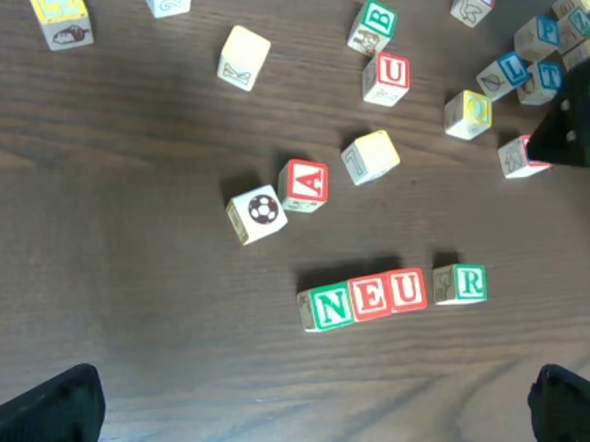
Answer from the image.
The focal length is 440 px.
The straight-line distance between the gripper tips and the yellow-faced cube near 468,109 is 350 mm.
